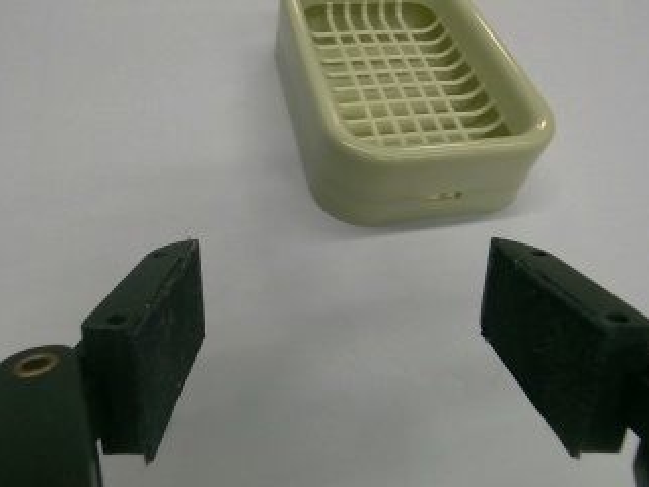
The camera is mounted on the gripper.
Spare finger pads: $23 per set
(1) What's the depth of the soap dish at <412, 108> in this frame (mm)? Digits only.
Solution: 182
(2) Out of the surface at <414, 356> and the surface at <242, 161>, which one is the farther away?
Solution: surface at <242, 161>
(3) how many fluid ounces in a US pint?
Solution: There are 16 US fluid ounces in a US pint.
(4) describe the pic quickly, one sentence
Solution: A pale green soap dish with a grid insert sits on a plain white surface, with two black gripper fingers open in front of it.
(5) What distance is the surface at <441, 151> from the camera at (mm)? Digits only.
Solution: 145
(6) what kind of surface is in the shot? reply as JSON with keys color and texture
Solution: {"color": "white-grey", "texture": "plain, smooth"}
(7) Which is the closer of the two, the surface at <203, 43> or the surface at <380, 214>?
Solution: surface at <380, 214>
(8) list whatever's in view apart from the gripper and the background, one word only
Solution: Dish
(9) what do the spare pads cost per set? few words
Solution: $23 per set
